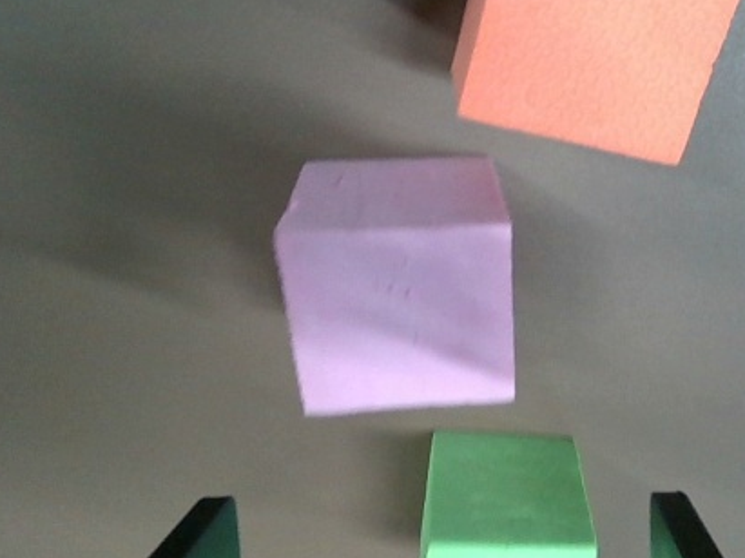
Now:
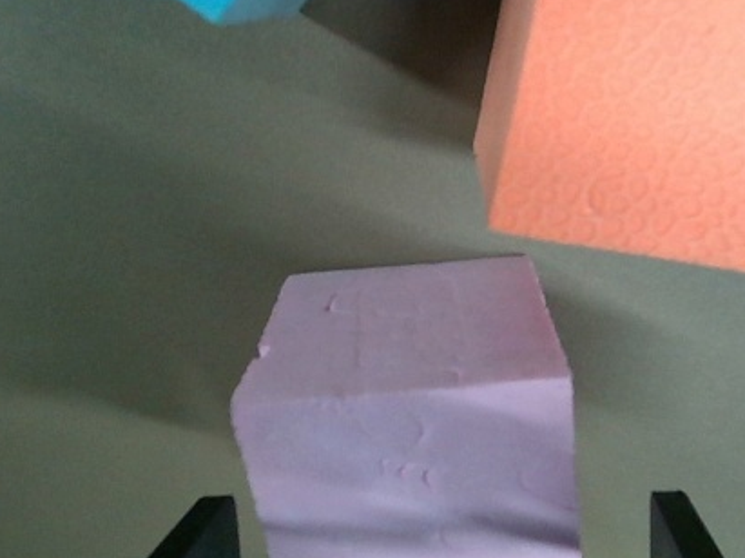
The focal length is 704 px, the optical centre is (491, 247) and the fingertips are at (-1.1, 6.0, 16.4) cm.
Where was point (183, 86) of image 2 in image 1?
[237, 11]
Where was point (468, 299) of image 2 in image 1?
[441, 180]
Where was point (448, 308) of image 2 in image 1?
[426, 184]
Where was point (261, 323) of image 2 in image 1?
[288, 191]
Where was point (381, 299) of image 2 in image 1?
[377, 178]
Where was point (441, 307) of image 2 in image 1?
[421, 183]
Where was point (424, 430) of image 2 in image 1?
[408, 259]
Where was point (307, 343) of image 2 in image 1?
[325, 201]
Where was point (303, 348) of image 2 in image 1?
[322, 204]
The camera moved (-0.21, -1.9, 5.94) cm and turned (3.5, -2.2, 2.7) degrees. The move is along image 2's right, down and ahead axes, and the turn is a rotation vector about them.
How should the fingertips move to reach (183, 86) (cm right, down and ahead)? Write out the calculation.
Same point in image 1: (237, 11)
Lens distortion: small
Without the rotation = (237, 11) rotated by (-3.5, 2.2, -2.7) degrees = (262, 72)
Parallax in x = 262 - 183 = 79 px
Pixels from centre = 262 - 491 = -229 px
Depth = (focal length * move right - pixels from centre * move ahead) / parallax = (704 * (-0.21) - (-229) * 5.94) / 79 = (-147.84 - (-1360.26)) / 79 = 1212.42 / 79 = 15.3 cm
Right of the camera = (x - centre x) * depth / focal length = (183 - 491) * 15.3 / 704 = -6.7 cm
Down from the camera = (y - centre y) * depth / focal length = (86 - 247) * 15.3 / 704 = -3.5 cm
From the fingertips = (right, down, depth) - fingertips = (-6.7, -3.5, 15.3) - (-1.1, 6.0, 16.4) = (-5.6, -9.5, -1.1) cm
Is that point where the fingertips would close? no
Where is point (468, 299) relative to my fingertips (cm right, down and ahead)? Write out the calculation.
Same point in image 1: (441, 180)
Lens distortion: small
Without the rotation = (441, 180) rotated by (-3.5, 2.2, -2.7) degrees = (466, 225)
Parallax in y = 225 - 299 = -74 px
Pixels from centre = 225 - 247 = -22 px
Depth = (focal length * move down - pixels from centre * move ahead) / parallax = (704 * (-1.9) - (-22) * 5.94) / (-74) = (-1337.6 - (-130.68)) / (-74) = -1206.92 / (-74) = 16.3 cm
Right of the camera = (x - centre x) * depth / focal length = (468 - 491) * 16.3 / 704 = -0.5 cm
Down from the camera = (y - centre y) * depth / focal length = (299 - 247) * 16.3 / 704 = 1.2 cm
From the fingertips = (right, down, depth) - fingertips = (-0.5, 1.2, 16.3) - (-1.1, 6.0, 16.4) = (0.6, -4.8, -0.1) cm
Is that point where the fingertips would close? no
